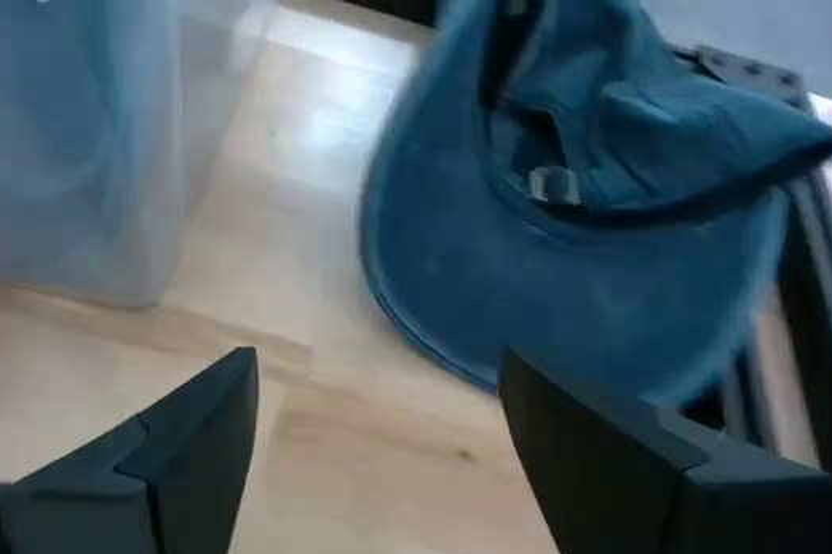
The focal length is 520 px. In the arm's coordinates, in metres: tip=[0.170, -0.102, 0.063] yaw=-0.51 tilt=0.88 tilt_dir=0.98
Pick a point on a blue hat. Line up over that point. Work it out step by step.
Blue hat: pixel (583, 254)
Going straight down, the gripper lands at: (347, 459)
Error right in the picture ≈ 0.100 m
Error up in the picture ≈ 0.083 m
Picture right, in the arm's axes = (cos(yaw), sin(yaw)) = (cos(-0.51), sin(-0.51)) = (0.873, -0.488)
Picture up, in the arm's axes = (-sin(yaw), cos(yaw)) = (0.488, 0.873)
Move = error right × picture right + error up × picture up = 0.100 × (0.873, -0.488) + 0.083 × (0.488, 0.873) = (0.128, 0.024) m
New position = tip + move = (0.170, -0.102) + (0.128, 0.024) = (0.298, -0.078) m
Distance to move = √(0.128² + 0.024²) = 0.130 m
Lined up before the move (within 0.02 m)? 0.130 ≥ 0.02, so no
